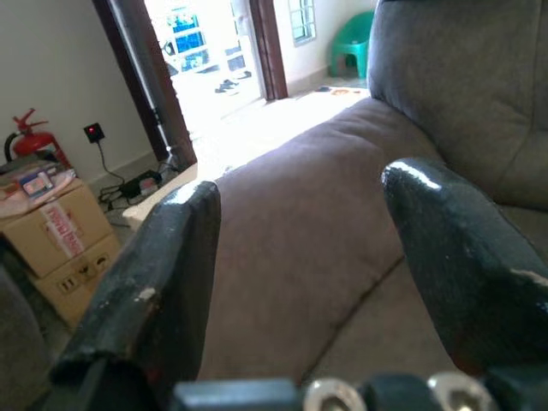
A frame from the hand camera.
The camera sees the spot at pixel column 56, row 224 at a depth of 37.9 inches.
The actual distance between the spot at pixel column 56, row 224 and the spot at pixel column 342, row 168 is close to 33.1 inches.
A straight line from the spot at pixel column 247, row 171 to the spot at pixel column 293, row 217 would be 4.6 inches long.
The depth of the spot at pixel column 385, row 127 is 24.7 inches.
